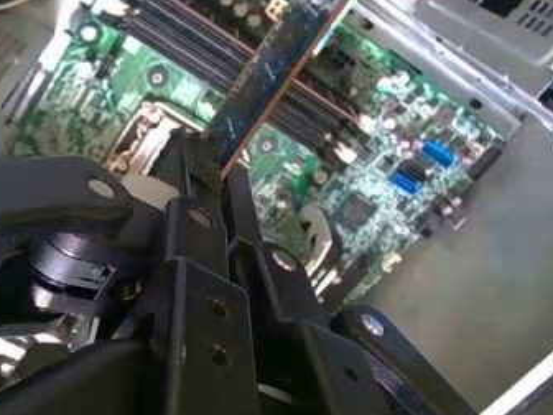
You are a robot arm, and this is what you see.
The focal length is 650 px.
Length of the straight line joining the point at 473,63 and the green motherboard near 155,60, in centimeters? 16.1
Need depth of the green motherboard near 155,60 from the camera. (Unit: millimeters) 351
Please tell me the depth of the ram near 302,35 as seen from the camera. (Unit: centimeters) 14.7
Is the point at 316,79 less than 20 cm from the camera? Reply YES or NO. NO
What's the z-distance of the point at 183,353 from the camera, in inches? 3.1
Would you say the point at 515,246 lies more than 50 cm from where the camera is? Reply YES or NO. NO
